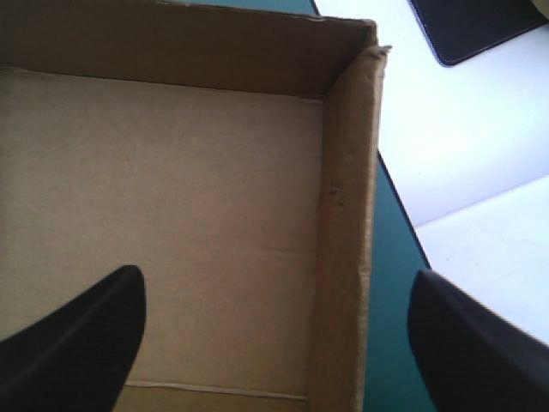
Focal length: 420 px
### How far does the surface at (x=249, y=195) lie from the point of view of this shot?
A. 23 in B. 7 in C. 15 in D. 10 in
D

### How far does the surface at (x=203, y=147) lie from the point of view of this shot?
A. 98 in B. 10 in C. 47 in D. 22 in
B

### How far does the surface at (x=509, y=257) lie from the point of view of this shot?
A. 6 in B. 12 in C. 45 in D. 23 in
B

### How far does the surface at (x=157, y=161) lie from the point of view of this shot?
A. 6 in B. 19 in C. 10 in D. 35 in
C

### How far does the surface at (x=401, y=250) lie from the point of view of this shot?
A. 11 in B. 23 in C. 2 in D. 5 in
A

